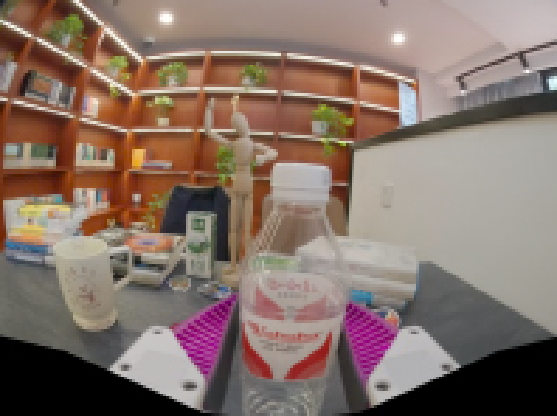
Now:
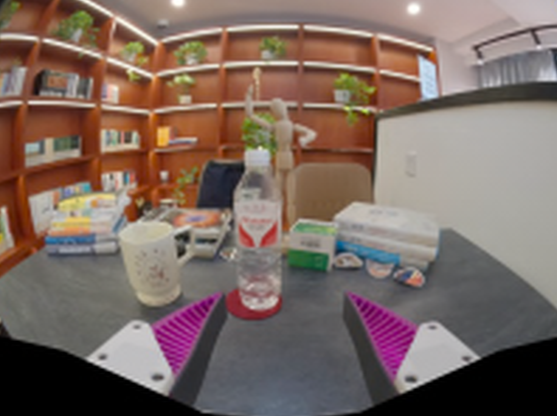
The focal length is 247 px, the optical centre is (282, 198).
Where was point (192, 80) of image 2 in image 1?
[172, 102]
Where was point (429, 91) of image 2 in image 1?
[409, 119]
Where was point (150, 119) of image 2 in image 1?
[127, 138]
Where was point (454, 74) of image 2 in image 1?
[435, 106]
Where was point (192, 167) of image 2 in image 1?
[164, 192]
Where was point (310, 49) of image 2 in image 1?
[291, 78]
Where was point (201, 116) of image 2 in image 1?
[177, 140]
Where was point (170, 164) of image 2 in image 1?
[143, 187]
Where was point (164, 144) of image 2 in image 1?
[138, 166]
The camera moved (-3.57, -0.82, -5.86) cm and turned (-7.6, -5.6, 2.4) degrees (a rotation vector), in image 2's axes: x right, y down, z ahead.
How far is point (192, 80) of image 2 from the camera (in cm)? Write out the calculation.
In image 1: (172, 102)
Lens distortion: too large to triangulate
Estimated depth: about 221.3 cm
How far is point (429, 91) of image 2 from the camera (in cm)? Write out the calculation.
In image 1: (409, 119)
Lens distortion: too large to triangulate
Estimated depth: about 79.8 cm
